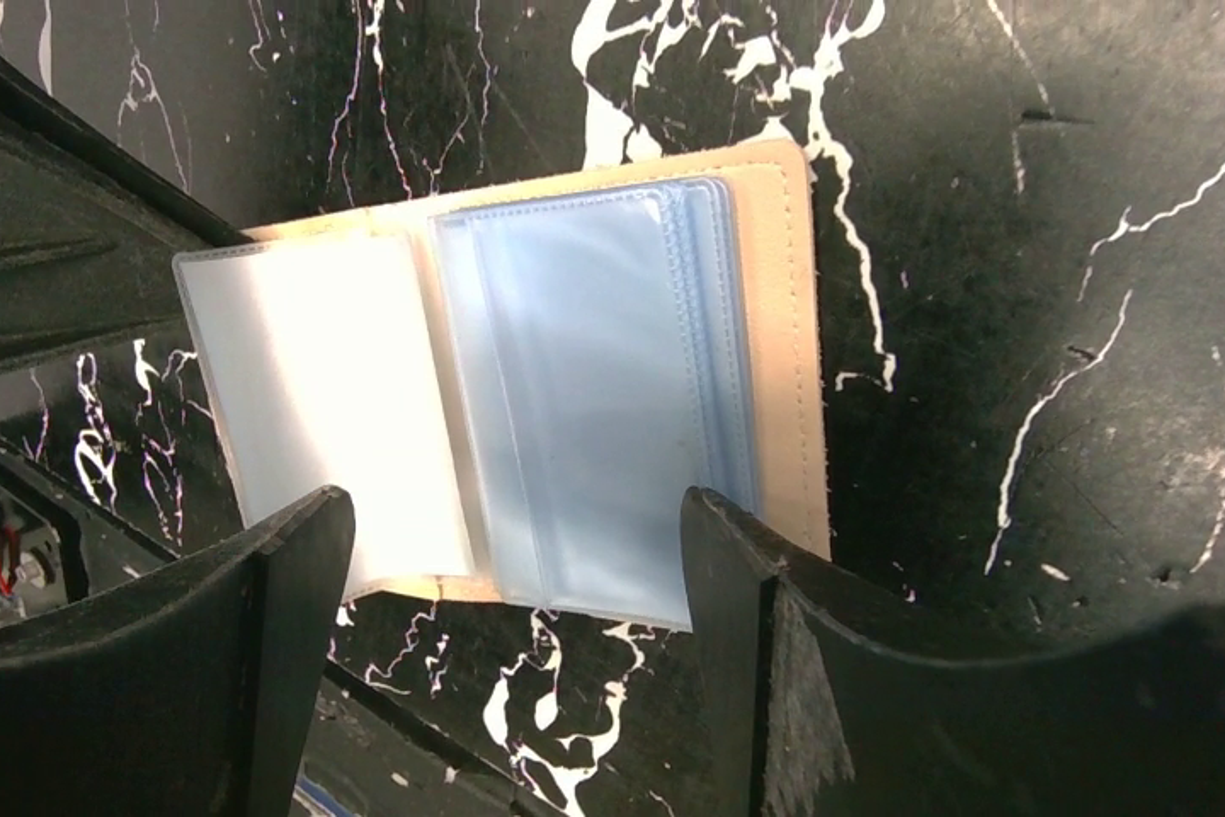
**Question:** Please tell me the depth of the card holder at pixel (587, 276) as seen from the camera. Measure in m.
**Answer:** Depth: 0.144m.

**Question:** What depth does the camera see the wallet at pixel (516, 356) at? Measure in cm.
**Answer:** I'd estimate 15.9cm.

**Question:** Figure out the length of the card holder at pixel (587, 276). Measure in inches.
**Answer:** It's about 3.7in long.

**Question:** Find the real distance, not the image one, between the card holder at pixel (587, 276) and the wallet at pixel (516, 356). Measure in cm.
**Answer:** About 2.6cm, straight-line.

